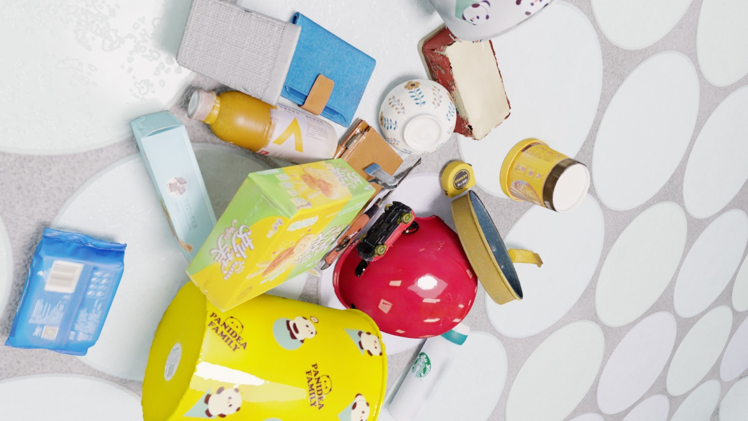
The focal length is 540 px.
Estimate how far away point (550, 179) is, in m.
0.899
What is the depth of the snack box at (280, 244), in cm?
66.0
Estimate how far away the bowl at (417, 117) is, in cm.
77.2
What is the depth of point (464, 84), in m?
0.766
